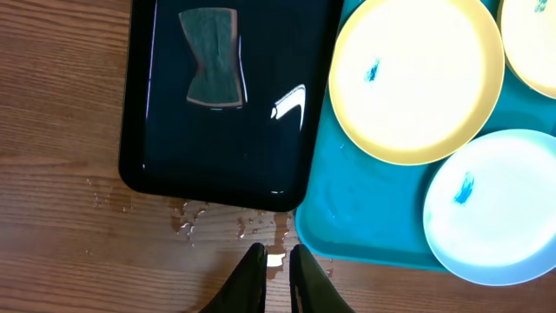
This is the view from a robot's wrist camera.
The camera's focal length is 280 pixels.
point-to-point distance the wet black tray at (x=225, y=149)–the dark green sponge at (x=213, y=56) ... 9.7 centimetres
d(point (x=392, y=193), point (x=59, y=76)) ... 38.7 centimetres
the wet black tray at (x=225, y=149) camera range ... 31.3 centimetres
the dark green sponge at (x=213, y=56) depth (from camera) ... 27.0 centimetres
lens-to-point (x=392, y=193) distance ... 33.8 centimetres
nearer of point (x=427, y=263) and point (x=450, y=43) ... Point (x=450, y=43)
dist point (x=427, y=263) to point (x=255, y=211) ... 22.9 centimetres
